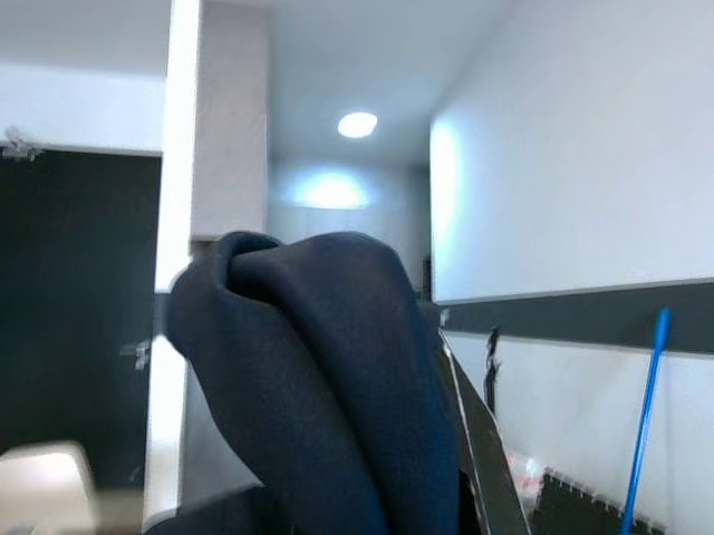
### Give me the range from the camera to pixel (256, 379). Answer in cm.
6.9

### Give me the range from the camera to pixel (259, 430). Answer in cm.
6.8

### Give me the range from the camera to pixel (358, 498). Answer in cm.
6.4

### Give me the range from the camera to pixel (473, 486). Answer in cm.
6.6

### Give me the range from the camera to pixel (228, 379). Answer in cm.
7.2

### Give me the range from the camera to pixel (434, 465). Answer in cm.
6.5

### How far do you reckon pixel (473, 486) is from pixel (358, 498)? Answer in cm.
1.7

